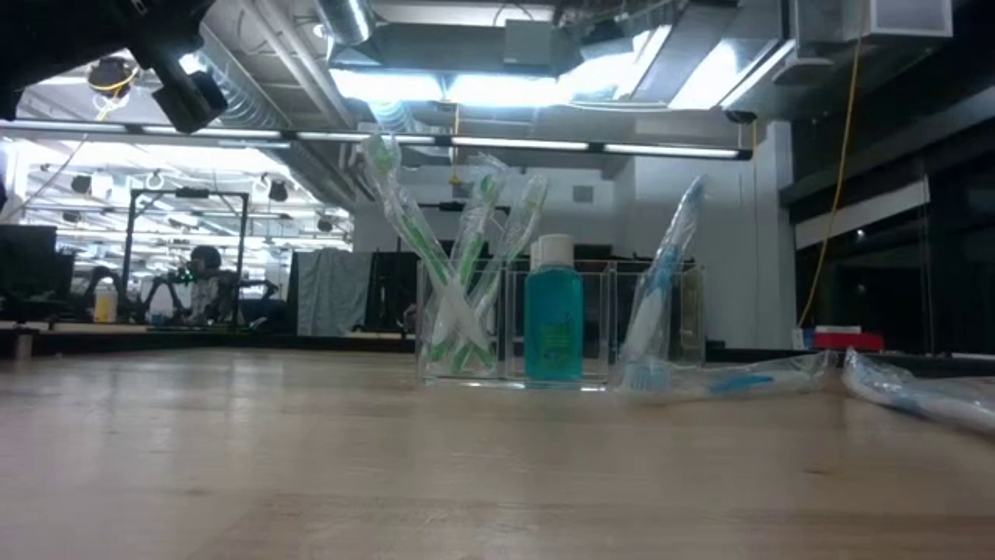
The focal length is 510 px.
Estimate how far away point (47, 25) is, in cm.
32.8
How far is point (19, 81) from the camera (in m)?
0.363
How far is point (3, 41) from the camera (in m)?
0.334
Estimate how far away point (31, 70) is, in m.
0.354
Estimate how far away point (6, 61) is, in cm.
34.4
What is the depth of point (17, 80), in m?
0.360
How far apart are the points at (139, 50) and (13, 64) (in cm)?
8.8
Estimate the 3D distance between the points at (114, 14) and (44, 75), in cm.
8.4
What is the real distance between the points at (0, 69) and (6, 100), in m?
0.028
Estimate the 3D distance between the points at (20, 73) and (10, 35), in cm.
3.2
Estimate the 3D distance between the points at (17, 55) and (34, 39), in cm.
2.1
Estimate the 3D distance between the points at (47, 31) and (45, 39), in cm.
0.7
